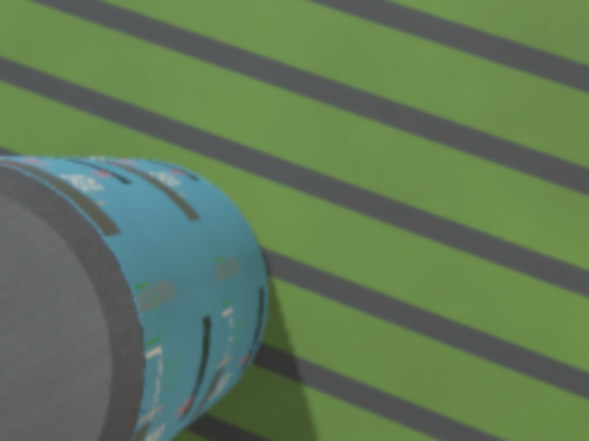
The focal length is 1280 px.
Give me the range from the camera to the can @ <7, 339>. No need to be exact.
~20 cm
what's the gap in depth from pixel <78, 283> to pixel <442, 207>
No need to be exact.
~11 cm
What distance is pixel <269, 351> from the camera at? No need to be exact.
~32 cm
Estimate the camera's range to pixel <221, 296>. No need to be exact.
~26 cm
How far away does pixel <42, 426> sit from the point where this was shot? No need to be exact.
~20 cm
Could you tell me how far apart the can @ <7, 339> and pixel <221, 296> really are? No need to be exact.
~7 cm
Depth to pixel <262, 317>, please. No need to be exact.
~31 cm
